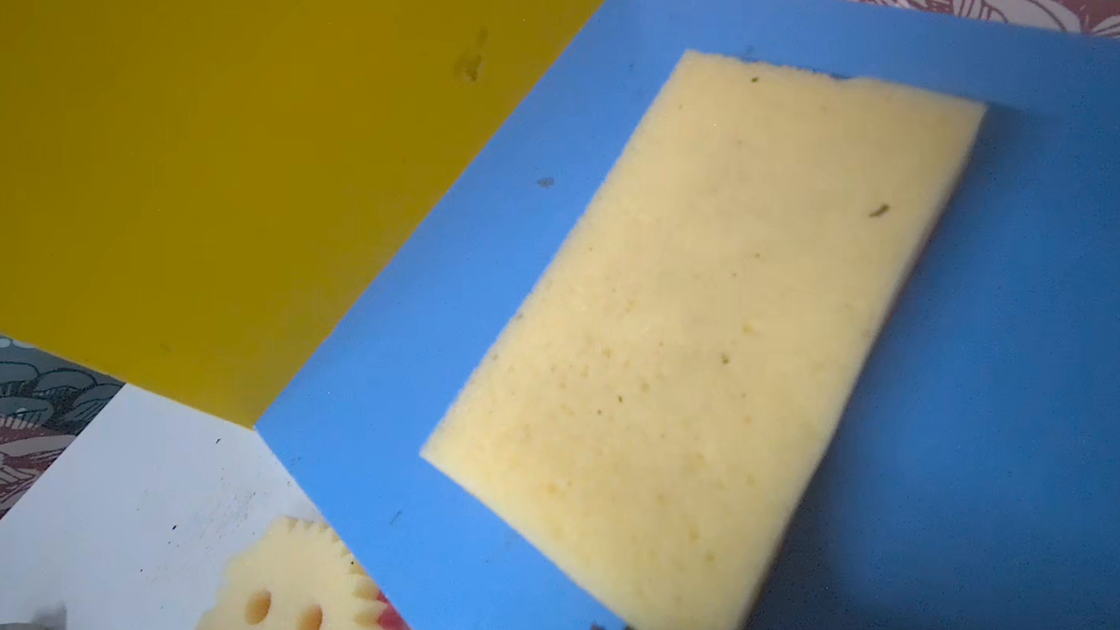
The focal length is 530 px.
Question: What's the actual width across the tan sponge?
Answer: 68 mm

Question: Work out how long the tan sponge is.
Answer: 114 mm

